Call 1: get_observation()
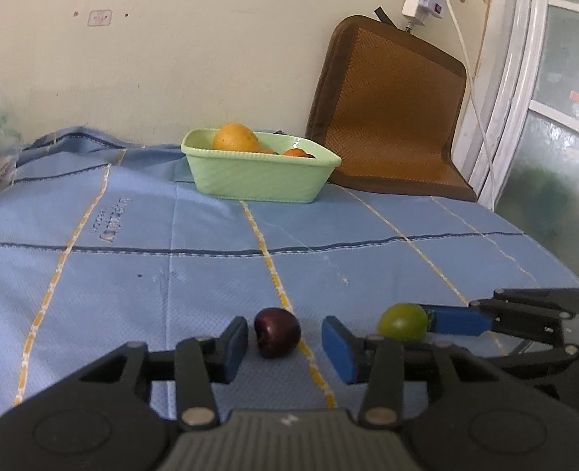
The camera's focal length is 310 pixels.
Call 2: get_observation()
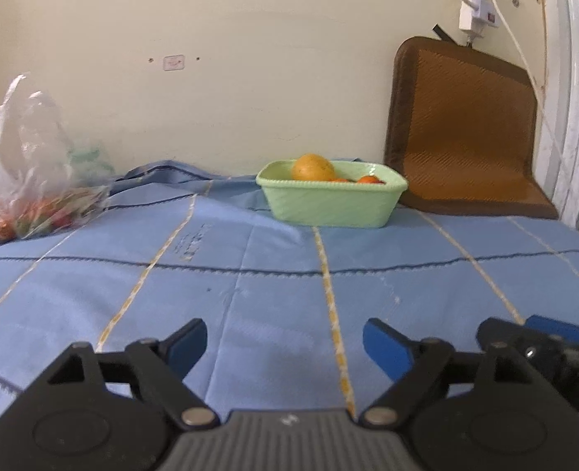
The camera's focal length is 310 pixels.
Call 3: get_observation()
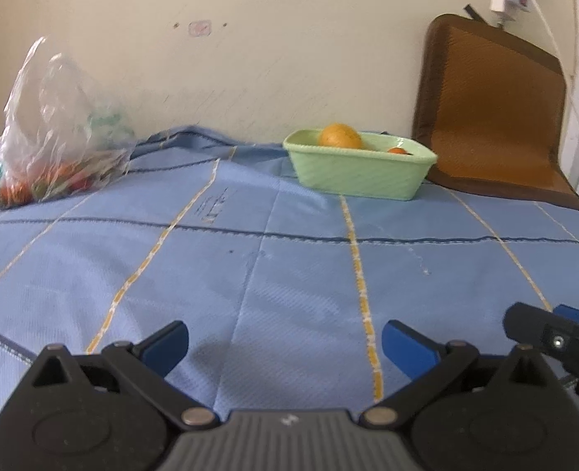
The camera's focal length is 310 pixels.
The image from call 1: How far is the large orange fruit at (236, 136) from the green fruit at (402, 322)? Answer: about 30.9 cm
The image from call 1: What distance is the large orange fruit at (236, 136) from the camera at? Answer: about 38.2 cm
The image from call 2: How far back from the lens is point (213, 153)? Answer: about 48.9 cm
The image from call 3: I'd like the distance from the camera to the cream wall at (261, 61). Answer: about 42.5 cm
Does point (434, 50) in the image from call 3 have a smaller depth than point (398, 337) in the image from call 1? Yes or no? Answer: no
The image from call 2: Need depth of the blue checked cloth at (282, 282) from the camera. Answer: about 25.0 cm
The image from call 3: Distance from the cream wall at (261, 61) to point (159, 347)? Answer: about 44.6 cm
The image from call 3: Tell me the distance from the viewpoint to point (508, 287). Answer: about 19.7 cm
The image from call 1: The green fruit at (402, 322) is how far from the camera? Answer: about 16.9 cm
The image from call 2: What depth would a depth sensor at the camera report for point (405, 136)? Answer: about 48.2 cm
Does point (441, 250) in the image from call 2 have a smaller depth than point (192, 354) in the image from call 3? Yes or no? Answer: no
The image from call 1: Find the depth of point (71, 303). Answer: about 15.4 cm
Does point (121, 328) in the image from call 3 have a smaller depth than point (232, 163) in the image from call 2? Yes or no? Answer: yes
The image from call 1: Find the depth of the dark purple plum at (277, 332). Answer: about 14.8 cm
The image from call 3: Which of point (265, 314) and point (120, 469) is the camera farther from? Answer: point (265, 314)
